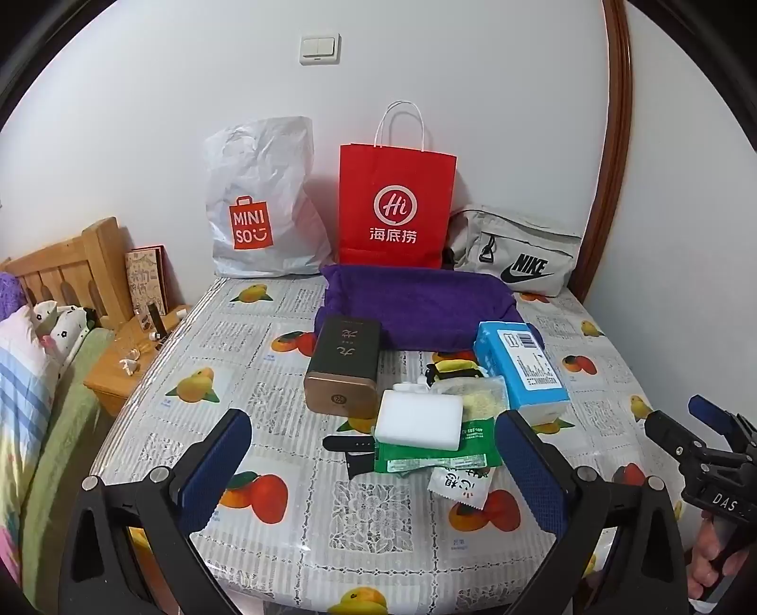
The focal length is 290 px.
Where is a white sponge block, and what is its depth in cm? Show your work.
Position in the image: (419, 417)
Opposite edges: (378, 414), (461, 424)
Size in pixels = sqrt((461 - 378)**2 + (424 - 414)**2) = 84 px
Actual size ~ 7.9 cm
Depth = focal length * actual size / size in pixels = 290 * 7.9 / 84 = 27.3 cm
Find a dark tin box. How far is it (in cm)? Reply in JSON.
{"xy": [346, 364], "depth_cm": 32.2}
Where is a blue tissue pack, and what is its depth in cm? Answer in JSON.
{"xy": [521, 369], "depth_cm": 33.9}
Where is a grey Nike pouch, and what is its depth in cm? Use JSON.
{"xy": [516, 251], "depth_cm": 57.1}
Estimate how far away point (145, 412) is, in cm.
29.0
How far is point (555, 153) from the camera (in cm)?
54.9
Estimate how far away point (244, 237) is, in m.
0.494
